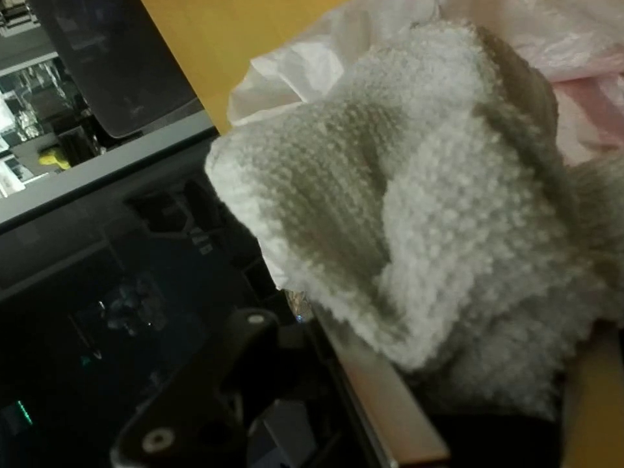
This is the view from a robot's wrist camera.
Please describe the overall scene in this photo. A crumpled, pale grey cloth fills much of the right side, with thin white and pinkish crinkled material behind it. Dark gripper parts are visible at the bottom, and a glossy black surface with reflections lies to the left. Part of a yellow-orange surface shows at the top.
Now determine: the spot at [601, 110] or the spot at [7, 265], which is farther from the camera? Of the spot at [601, 110] and the spot at [7, 265], the one with the larger depth is the spot at [7, 265].
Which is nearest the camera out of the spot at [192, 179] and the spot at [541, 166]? Of the spot at [192, 179] and the spot at [541, 166], nearest the camera position is the spot at [541, 166].
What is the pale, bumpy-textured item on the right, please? It appears to be a crumpled terry cloth or towel.
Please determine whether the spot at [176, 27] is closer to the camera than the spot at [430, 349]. Nope.
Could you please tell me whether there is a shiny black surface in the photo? Yes, there is a shiny, dark surface on the left side of the photo.
